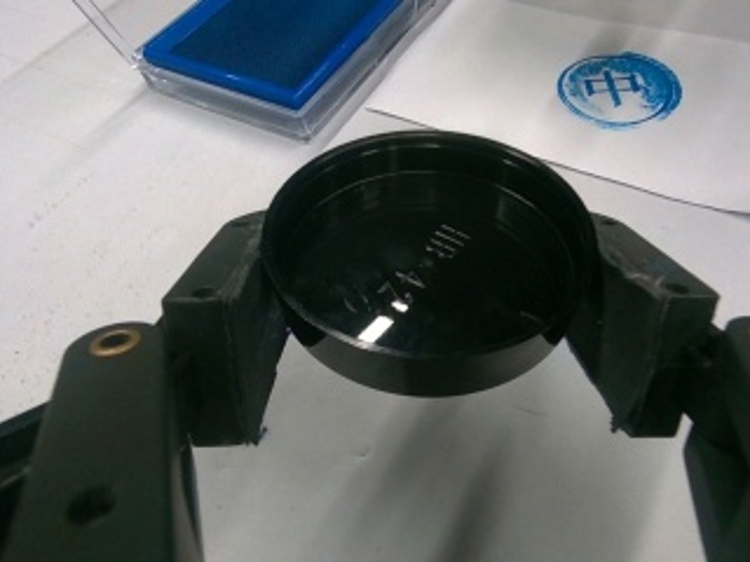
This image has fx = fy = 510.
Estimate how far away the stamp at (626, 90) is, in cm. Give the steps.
Physical size: about 4.3 cm
Edges: (558, 90), (680, 90)
Apparent size = 680 - 558 = 122 px
Distance = focal length * physical size / apparent size = 510 * 4.3 / 122 = 18.0 cm
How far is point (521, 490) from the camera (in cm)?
12.0
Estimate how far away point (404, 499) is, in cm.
12.1
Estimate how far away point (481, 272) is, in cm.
8.7
